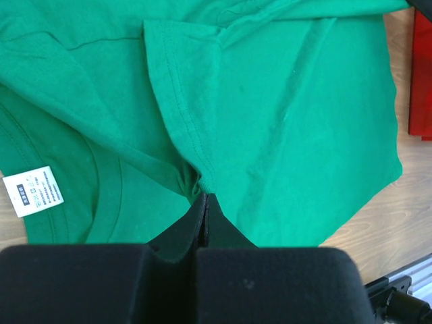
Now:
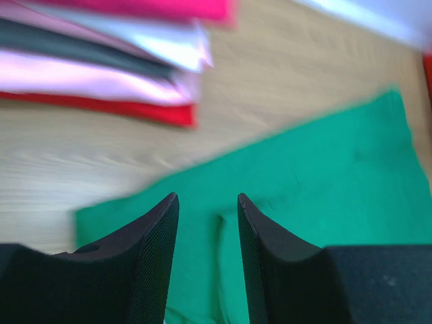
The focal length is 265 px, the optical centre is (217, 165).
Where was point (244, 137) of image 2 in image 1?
out of view
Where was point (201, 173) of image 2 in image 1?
out of view
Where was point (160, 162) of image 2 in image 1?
out of view
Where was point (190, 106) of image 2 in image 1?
out of view
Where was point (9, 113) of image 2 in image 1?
out of view
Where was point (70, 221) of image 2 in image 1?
out of view
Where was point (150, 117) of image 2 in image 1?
out of view
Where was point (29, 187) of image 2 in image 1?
out of view
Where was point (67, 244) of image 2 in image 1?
out of view
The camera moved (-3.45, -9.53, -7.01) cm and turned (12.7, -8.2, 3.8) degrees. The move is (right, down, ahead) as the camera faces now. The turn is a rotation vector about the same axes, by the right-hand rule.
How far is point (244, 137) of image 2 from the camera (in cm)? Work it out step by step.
Match in image 1: out of view, so can't triangulate
Estimated depth ~ 36.8 cm
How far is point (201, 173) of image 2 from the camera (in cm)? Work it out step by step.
Match in image 1: out of view, so can't triangulate
Estimated depth ~ 32.8 cm
